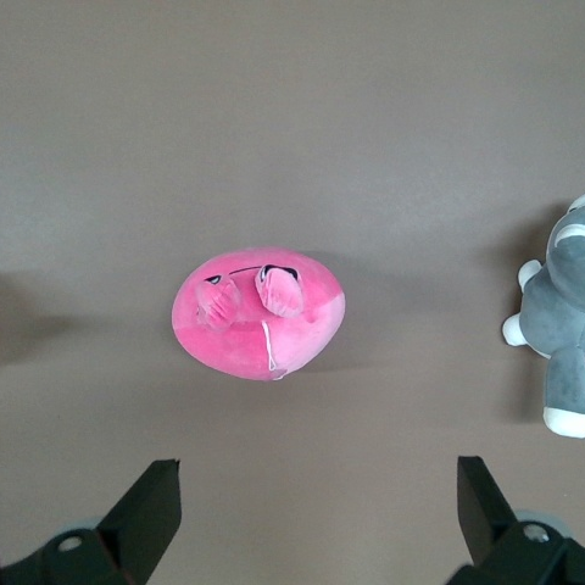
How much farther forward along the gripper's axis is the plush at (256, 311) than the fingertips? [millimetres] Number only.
274
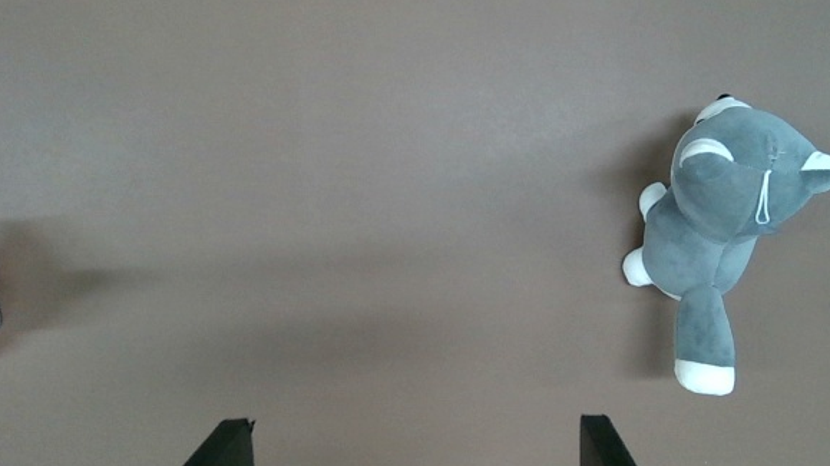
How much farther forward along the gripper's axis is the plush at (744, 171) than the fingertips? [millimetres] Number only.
291
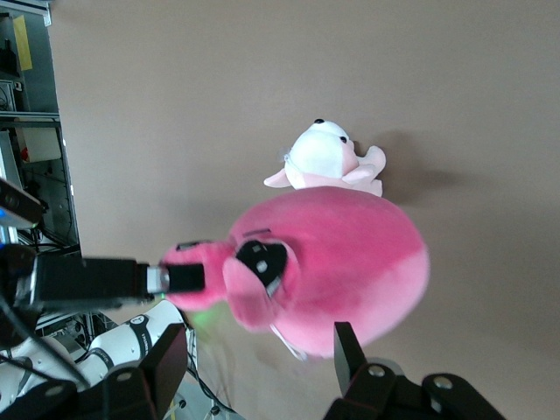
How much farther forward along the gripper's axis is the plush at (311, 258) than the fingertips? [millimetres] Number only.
107
